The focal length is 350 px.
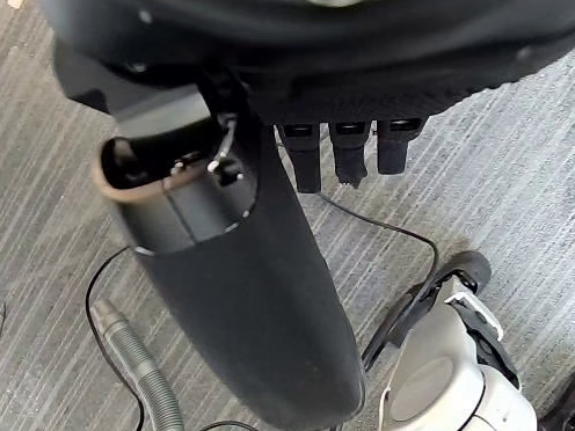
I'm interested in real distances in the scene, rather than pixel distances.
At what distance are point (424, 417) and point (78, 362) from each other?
0.760 meters

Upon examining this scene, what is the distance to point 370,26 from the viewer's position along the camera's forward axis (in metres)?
0.047

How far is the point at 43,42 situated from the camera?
2.619 ft

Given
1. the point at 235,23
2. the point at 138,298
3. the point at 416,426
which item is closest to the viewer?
the point at 235,23

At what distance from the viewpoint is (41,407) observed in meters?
0.788

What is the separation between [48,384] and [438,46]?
0.985 m

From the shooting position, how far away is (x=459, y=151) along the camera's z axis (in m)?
0.548

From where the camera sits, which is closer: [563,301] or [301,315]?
[301,315]

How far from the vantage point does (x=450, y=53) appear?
51 millimetres

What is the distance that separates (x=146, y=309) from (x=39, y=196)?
36.0cm

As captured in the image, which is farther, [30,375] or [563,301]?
[30,375]

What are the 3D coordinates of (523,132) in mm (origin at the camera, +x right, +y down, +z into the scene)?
(366, -128, 524)

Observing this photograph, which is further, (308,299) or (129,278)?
(129,278)

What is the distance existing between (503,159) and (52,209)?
2.894 ft

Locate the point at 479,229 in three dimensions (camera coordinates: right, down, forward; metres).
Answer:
(0.304, 0.023, 0.540)

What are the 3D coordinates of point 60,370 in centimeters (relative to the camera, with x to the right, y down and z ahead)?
(-47.7, 32.7, 77.1)

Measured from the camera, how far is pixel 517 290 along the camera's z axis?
527 mm

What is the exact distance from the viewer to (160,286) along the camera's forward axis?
2.77 inches

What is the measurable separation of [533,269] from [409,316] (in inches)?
8.14

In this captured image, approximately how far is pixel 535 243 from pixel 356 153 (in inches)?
20.32

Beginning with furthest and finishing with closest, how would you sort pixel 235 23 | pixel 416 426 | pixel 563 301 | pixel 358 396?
pixel 563 301 → pixel 416 426 → pixel 358 396 → pixel 235 23

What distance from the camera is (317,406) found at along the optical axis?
9.7 centimetres

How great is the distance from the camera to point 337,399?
0.329 feet
